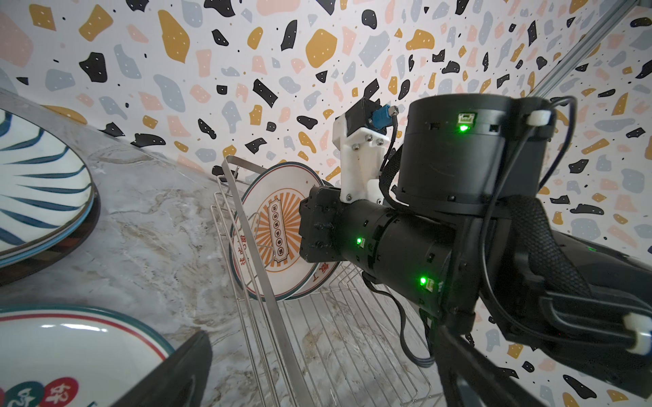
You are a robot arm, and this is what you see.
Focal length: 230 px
<question>Estimate how far from the lens the spot at pixel (78, 76) is. Measure in centimeters.</question>
<answer>35.9</answer>
<question>Looking at this photo, what's the depth of the spot at pixel (326, 369)? Measure in centimeters.</question>
<answer>33.0</answer>
<question>In this picture, how far from the camera is the spot at pixel (129, 108)? Measure in centimeters.</question>
<answer>40.4</answer>
<question>I want to know how far the spot at pixel (261, 17) is from the camera. Measure in centimeters.</question>
<answer>39.6</answer>
<question>How far does the spot at pixel (261, 17) sit from the spot at pixel (326, 369)? Measure in centimeters.</question>
<answer>54.5</answer>
<question>Estimate the camera's range to the spot at pixel (541, 151). Measure in centimeters.</question>
<answer>11.9</answer>
<question>Judging from the image, how far is the spot at pixel (56, 223) from the spot at pixel (541, 151)? Measure in centimeters.</question>
<answer>38.3</answer>
